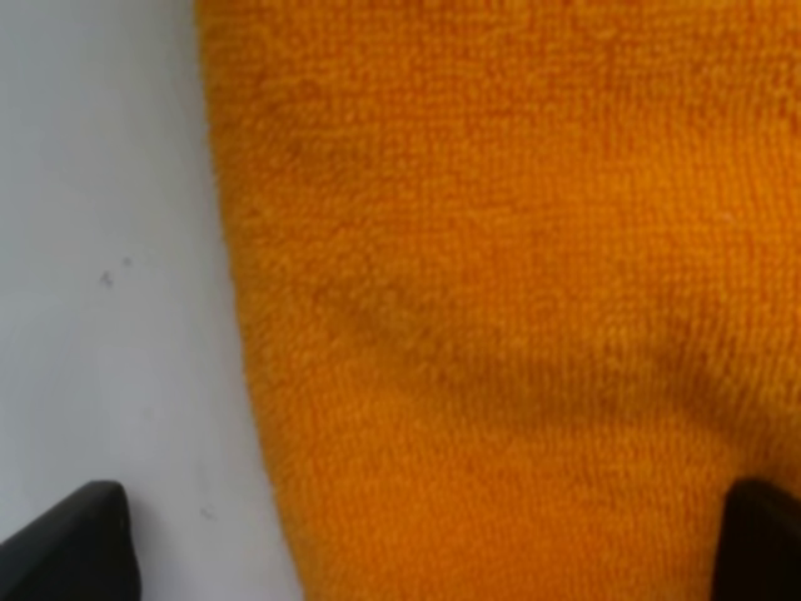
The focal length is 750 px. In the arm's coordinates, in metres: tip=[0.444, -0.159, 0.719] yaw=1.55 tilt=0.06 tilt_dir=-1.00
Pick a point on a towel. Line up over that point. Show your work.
Towel: pixel (513, 215)
Going straight down, the gripper lands at: (426, 499)
Offset right in the picture ≈ 0.011 m
Offset up in the picture ≈ 0.047 m
Picture right, in the arm's axes = (cos(yaw), sin(yaw)) = (cos(1.55), sin(1.55)) = (0.021, 1.000)
Picture up, in the arm's axes = (-sin(yaw), cos(yaw)) = (-1.000, 0.021)
Move = offset right * picture right + offset up * picture up = 0.011 * (0.021, 1.000) + 0.047 * (-1.000, 0.021) = (-0.047, 0.012) m
Target = tip + move = (0.444, -0.159) + (-0.047, 0.012) = (0.397, -0.147) m
Distance to move = sqrt((-0.047)^2 + 0.012^2) = 0.049 m
Lined up before moving (within 0.02 m)? 0.049 >= 0.02, so no
